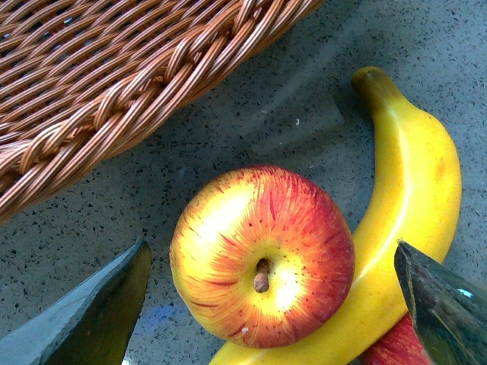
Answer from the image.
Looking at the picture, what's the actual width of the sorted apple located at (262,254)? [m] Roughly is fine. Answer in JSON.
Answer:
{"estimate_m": 0.06}
